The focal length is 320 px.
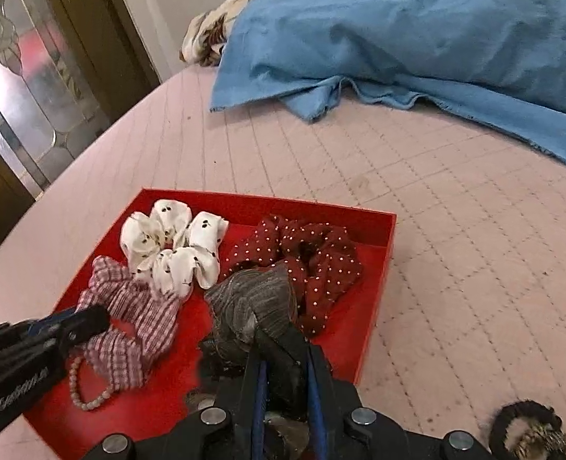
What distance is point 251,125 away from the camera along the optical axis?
1.345ft

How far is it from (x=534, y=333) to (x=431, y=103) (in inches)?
12.92

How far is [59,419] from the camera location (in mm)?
173

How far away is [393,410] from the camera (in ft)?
0.501

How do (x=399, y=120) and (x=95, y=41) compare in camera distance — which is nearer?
(x=399, y=120)

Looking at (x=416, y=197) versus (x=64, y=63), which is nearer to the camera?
(x=416, y=197)

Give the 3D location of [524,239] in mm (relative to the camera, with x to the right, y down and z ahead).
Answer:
(197, 1, 208)

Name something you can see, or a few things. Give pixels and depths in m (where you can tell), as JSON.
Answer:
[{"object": "white spotted scrunchie", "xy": [174, 250], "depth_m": 0.240}, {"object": "dark red dotted scrunchie", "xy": [312, 255], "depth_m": 0.205}, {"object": "floral cloth", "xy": [218, 33], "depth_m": 0.516}, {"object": "red tray", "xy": [382, 244]}, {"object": "pink quilted bed", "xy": [494, 250], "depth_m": 0.209}, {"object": "blue sheet", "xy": [468, 10]}]

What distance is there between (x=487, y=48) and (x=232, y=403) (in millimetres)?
426

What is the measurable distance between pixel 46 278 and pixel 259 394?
34.6 cm

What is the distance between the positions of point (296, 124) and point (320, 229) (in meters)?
0.222

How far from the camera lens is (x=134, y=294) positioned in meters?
0.199

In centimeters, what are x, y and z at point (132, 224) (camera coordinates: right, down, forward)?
(-11.7, -0.7, 23.1)

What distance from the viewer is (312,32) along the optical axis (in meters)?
0.389

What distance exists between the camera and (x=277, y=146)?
1.184 feet

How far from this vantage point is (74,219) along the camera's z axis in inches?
14.65

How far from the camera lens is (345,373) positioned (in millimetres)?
172

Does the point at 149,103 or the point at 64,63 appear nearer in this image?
the point at 149,103
